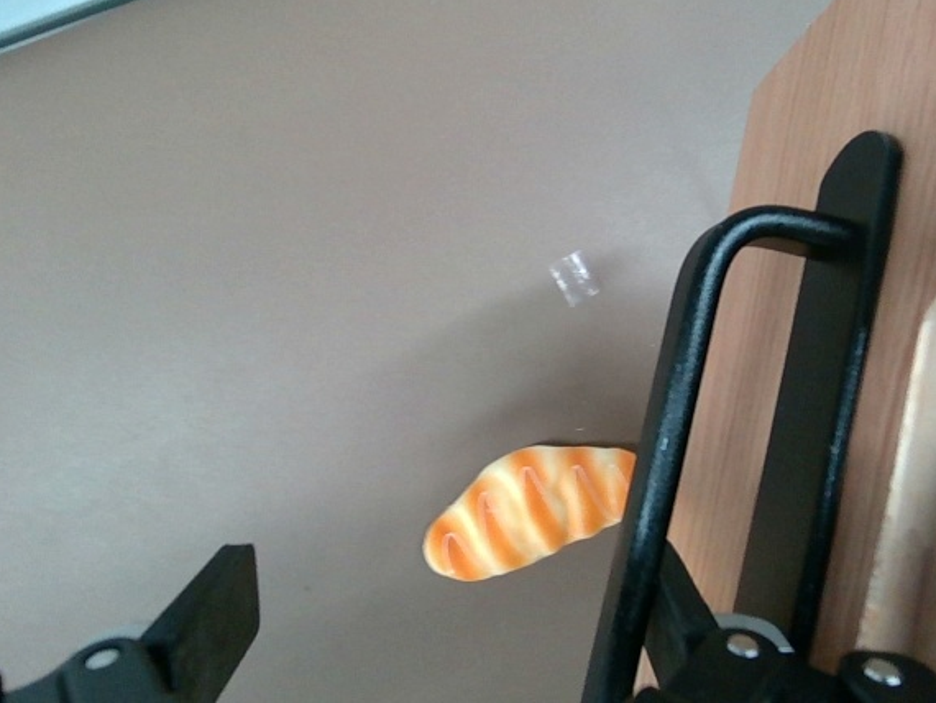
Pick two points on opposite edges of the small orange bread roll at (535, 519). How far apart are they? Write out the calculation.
True size ≈ 6.3 cm
Opposite edges: (507, 456), (551, 554)
Apparent size = √((551 − 507)² + (554 − 456)²) = 107 px
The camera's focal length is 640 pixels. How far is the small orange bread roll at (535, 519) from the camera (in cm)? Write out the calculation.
Distance from the camera = focal length × true size ÷ apparent size = 640 × 6.3 ÷ 107 = 37.7 cm
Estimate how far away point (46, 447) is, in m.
0.404
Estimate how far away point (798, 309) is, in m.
0.149
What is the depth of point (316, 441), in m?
0.400
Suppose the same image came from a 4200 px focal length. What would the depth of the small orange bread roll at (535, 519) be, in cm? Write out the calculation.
Distance from the camera = focal length × true size ÷ apparent size = 4200 × 6.3 ÷ 107 = 247.3 cm
